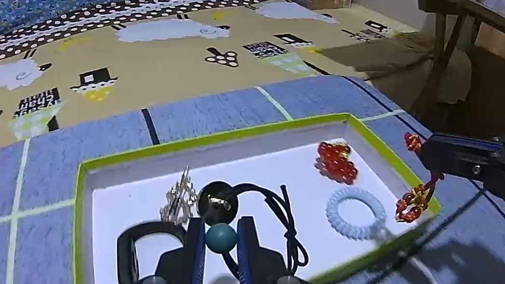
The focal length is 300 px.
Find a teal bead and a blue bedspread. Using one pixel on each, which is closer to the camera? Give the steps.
Teal bead: at (219, 238), depth ~ 10.8 cm
Blue bedspread: at (2, 254), depth ~ 19.4 cm
Comparison: 10.8 < 19.4
Answer: teal bead
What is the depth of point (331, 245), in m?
0.211
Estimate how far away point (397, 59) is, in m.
0.692
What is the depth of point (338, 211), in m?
0.232
